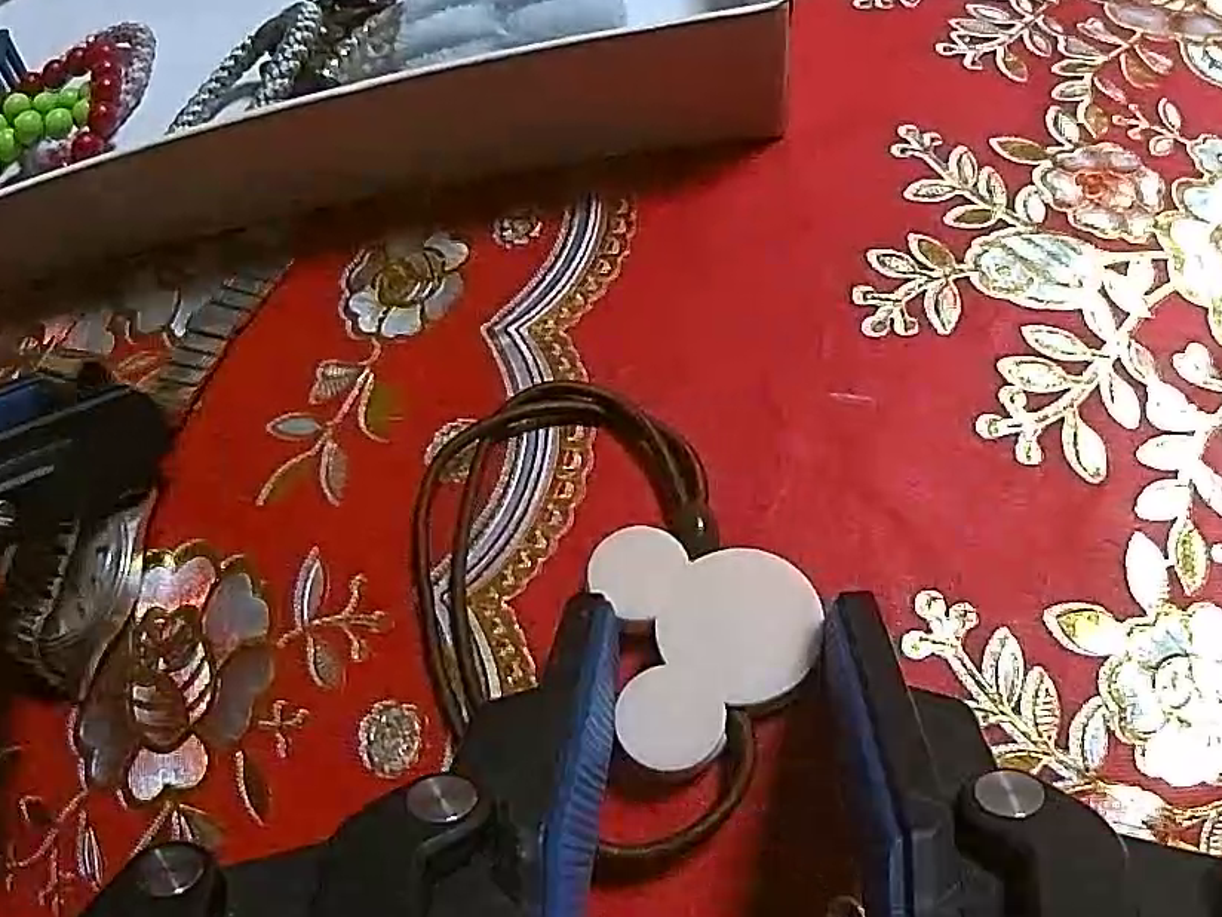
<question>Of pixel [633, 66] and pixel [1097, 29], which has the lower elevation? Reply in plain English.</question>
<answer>The one that's lower is pixel [1097, 29].</answer>
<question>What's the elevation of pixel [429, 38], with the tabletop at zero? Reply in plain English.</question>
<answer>Pixel [429, 38] is 0.033 m above the tabletop.</answer>
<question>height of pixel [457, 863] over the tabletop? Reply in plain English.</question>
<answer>Measured up from the tabletop, pixel [457, 863] is at 0.049 m.</answer>
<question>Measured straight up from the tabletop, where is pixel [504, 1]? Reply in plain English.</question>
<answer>Measured up from the tabletop, pixel [504, 1] is at 0.036 m.</answer>
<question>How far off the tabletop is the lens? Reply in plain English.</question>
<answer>The lens's height over the tabletop is 0.130 m.</answer>
